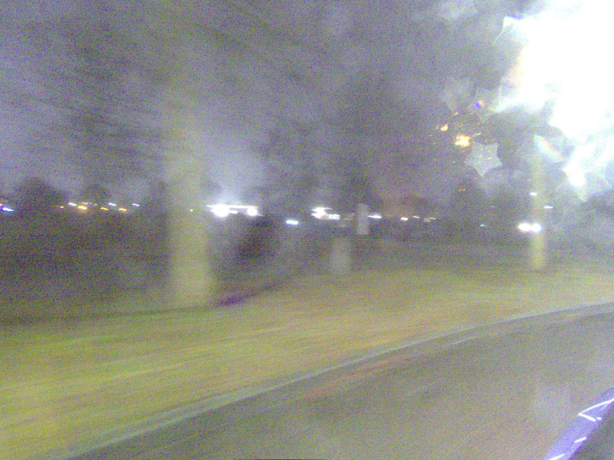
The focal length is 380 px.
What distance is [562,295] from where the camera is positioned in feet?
26.1

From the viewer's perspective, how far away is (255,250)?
44.0 feet

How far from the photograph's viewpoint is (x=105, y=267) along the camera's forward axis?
29.8 feet

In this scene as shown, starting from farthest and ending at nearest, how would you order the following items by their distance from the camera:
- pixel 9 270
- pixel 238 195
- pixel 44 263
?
pixel 238 195
pixel 44 263
pixel 9 270

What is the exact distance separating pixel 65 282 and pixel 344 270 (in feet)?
21.6

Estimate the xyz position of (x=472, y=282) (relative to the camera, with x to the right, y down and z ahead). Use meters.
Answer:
(4.02, 1.23, 9.57)

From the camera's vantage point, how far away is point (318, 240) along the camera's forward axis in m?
18.4

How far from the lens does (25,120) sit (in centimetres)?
1010

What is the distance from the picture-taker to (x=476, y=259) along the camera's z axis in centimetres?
1452

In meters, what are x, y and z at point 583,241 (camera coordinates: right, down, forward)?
(18.74, 0.77, 27.11)

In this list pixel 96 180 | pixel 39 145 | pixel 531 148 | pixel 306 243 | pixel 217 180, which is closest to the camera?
pixel 217 180

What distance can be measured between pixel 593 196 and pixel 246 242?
116 ft

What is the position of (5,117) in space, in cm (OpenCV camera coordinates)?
(-803, -289, 966)

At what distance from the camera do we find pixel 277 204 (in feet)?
130

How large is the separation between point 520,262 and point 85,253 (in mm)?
14418

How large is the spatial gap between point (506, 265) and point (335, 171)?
820 cm

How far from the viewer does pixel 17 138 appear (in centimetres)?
962

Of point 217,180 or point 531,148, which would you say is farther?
point 531,148

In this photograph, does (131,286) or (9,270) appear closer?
(131,286)

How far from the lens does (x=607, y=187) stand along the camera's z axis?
1393 inches

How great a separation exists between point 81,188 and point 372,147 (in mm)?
13856

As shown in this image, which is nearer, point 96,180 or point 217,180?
point 217,180

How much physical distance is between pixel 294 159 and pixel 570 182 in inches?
1078
